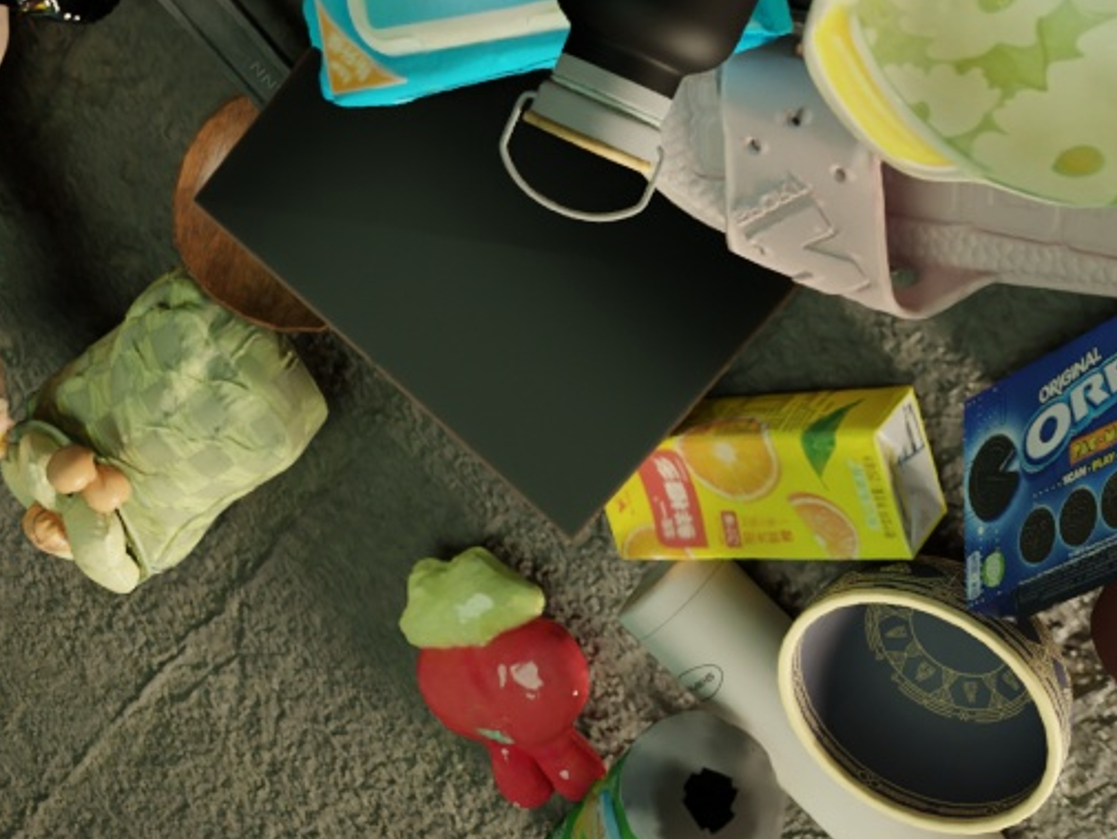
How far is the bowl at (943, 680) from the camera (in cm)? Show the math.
Opposite edges: (779, 694), (1072, 694)
Physical size ≈ 11.5 cm
Apparent size = 1072 - 779 = 293 px
Focal length ≈ 2030 px
Distance = focal length · physical size / apparent size = 2030 · 11.5 / 293 = 79.7 cm
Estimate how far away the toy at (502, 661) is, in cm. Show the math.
Opposite edges: (419, 560), (583, 797)
Physical size ≈ 13.4 cm
Apparent size = √((583 - 419)² + (797 - 560)²) = 288 px
Distance = focal length · physical size / apparent size = 2030 · 13.4 / 288 = 94.5 cm
